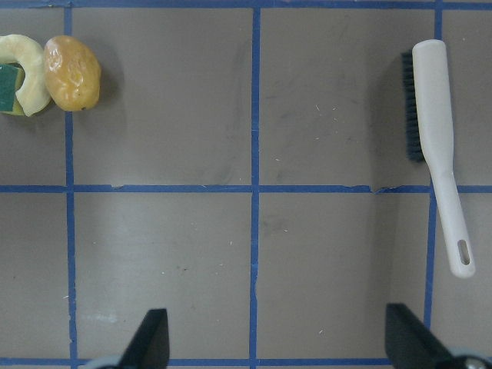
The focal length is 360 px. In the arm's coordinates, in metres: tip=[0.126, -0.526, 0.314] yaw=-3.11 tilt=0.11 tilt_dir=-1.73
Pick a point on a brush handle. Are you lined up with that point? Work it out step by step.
Brush handle: pixel (431, 78)
Where the gripper would land: (254, 229)
Gap right in the picture ≈ 0.207 m
Gap up in the picture ≈ 0.177 m
Picture right, in the arm's axes = (cos(yaw), sin(yaw)) = (cos(-3.11), sin(-3.11)) = (-1.000, -0.032)
Picture up, in the arm's axes = (-sin(yaw), cos(yaw)) = (0.032, -1.000)
Move = gap right · picture right + gap up · picture up = 0.207 · (-1.000, -0.032) + 0.177 · (0.032, -1.000) = (-0.201, -0.184) m
Target = tip + move = (0.126, -0.526) + (-0.201, -0.184) = (-0.075, -0.710) m
Length of the move = √((-0.201)² + (-0.184)²) = 0.273 m
Lined up (within 0.02 m)? 0.273 ≥ 0.02, so no
